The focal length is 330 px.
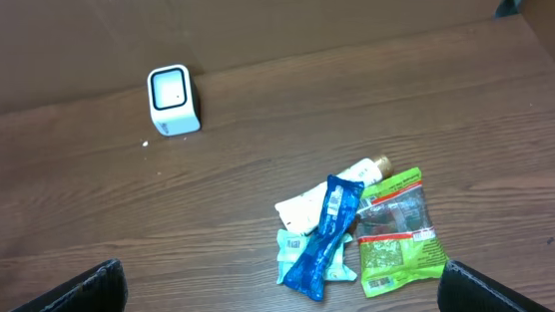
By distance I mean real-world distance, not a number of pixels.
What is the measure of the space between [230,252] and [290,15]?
478 millimetres

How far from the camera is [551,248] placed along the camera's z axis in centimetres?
48.0

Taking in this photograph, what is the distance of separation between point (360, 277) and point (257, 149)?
306mm

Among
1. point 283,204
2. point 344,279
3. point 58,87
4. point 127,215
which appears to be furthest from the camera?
point 58,87

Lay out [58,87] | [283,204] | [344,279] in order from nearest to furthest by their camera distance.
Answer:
[344,279] → [283,204] → [58,87]

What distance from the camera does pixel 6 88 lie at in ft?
2.505

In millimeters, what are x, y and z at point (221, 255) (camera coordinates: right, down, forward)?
(-97, 173, 560)

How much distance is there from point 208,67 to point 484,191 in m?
0.619

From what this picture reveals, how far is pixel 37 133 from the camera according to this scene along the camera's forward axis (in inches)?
30.41

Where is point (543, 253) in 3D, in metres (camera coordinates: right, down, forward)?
(0.402, 0.148, 0.479)

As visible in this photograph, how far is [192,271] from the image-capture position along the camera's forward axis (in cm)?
55.4

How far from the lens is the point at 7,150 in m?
0.761

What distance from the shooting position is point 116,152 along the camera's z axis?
0.707 metres

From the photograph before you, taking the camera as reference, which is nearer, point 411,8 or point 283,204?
point 283,204

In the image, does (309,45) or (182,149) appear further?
(309,45)

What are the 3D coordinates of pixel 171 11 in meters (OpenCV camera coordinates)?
(-0.206, -0.281, 0.631)

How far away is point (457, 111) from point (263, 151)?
38.6 centimetres

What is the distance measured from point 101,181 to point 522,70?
889mm

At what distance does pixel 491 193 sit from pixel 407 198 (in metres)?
0.162

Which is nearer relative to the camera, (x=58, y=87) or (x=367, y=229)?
(x=367, y=229)

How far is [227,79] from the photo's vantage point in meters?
0.757

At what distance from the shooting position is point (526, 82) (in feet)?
2.053

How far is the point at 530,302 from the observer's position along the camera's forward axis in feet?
0.217
